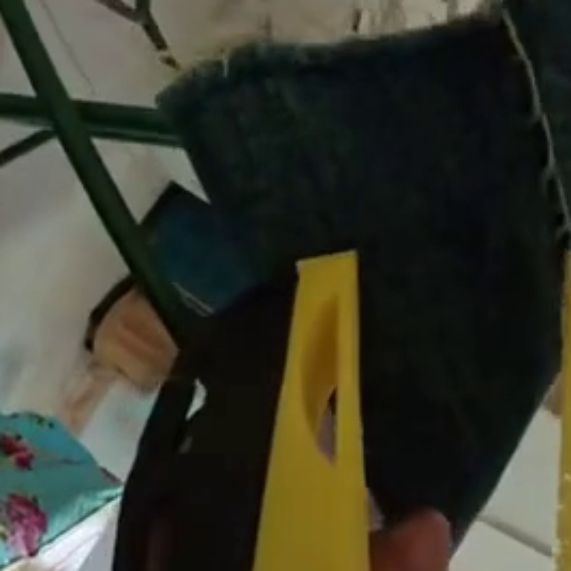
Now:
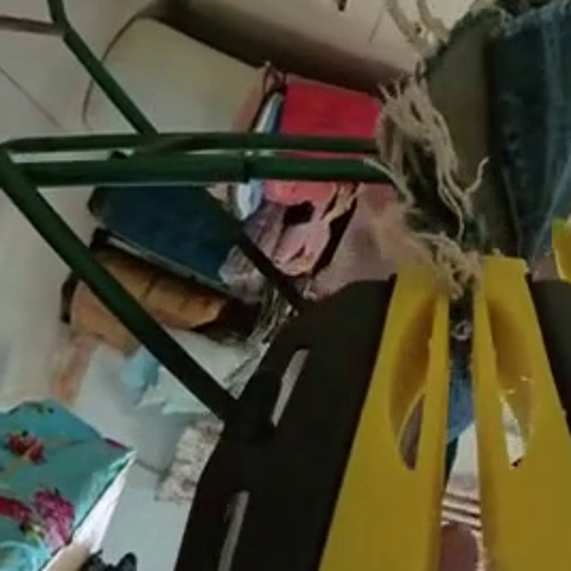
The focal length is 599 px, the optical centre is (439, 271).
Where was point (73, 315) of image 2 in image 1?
[97, 344]
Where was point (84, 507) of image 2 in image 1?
[59, 525]
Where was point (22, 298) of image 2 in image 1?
[49, 313]
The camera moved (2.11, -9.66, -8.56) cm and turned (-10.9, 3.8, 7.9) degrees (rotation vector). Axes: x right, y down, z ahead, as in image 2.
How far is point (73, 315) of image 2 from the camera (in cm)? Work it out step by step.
Match in image 1: (97, 344)
Lens distortion: too large to triangulate
Estimated depth ≈ 205.4 cm
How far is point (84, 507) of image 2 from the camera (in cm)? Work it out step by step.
Match in image 1: (59, 525)
Lens distortion: too large to triangulate
Estimated depth ≈ 105.0 cm
